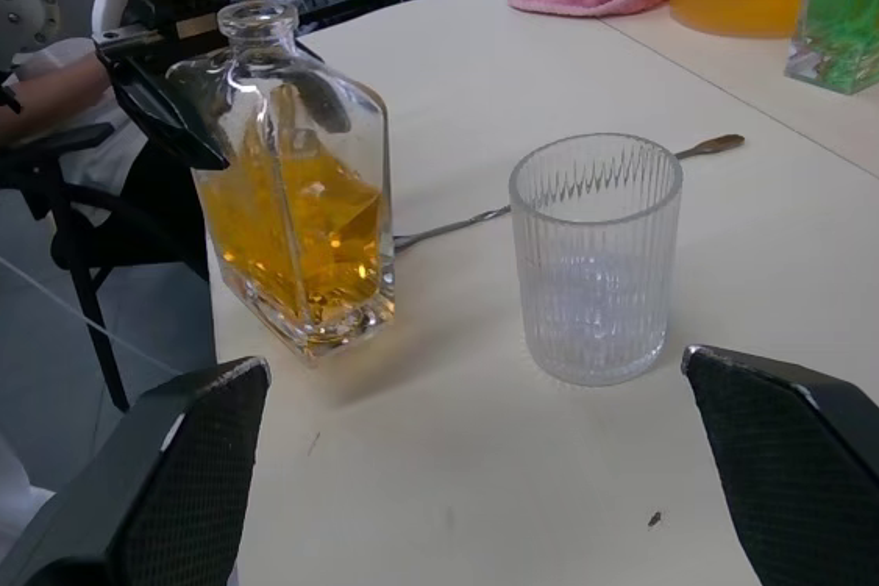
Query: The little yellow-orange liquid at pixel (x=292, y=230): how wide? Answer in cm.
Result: Around 8.6 centimeters, I'd say.
